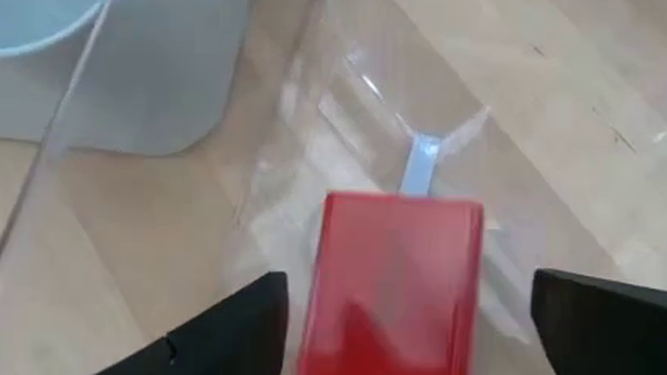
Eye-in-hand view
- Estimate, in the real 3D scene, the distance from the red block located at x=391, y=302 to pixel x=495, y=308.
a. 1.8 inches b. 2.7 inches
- a
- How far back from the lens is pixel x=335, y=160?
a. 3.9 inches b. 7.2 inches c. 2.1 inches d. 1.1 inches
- b
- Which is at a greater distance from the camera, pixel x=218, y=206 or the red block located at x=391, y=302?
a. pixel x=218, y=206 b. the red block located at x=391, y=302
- a
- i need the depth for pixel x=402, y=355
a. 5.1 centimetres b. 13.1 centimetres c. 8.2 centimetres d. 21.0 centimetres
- b
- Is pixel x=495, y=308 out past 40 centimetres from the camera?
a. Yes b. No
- b
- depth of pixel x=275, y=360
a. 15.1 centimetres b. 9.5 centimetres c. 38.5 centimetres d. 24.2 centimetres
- b
